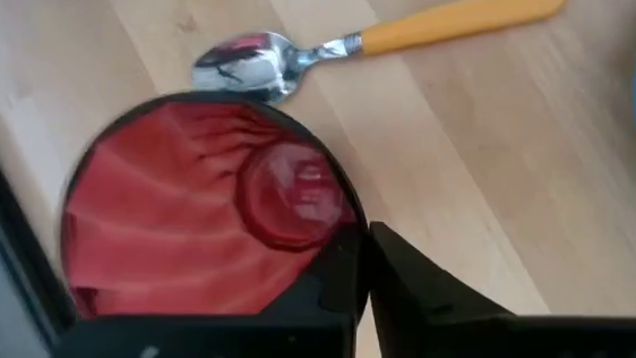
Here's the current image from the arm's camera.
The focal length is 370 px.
depth of the spot at pixel (617, 37)
[a] 11.2 cm
[b] 23.3 cm
[c] 7.7 cm
[d] 16.1 cm
-> d
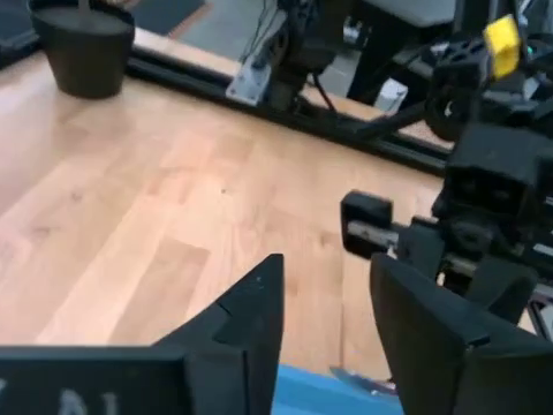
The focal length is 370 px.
depth of the spot at pixel (2, 224)
[a] 17.3 cm
[b] 34.4 cm
[c] 68.4 cm
[d] 136.2 cm
-> b
